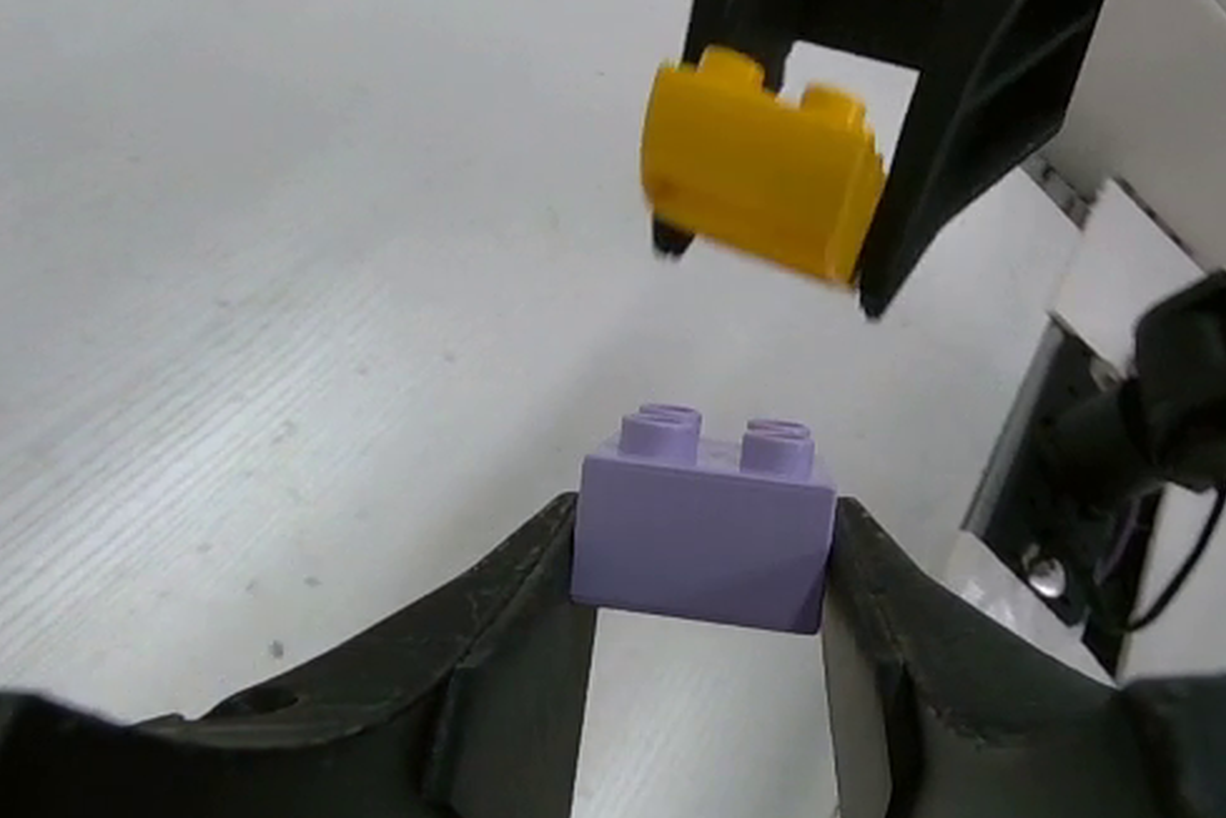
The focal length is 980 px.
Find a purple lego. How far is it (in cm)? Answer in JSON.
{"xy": [698, 530], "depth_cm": 12.0}
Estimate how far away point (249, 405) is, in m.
0.340
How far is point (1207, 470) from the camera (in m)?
0.483
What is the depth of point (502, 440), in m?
0.389
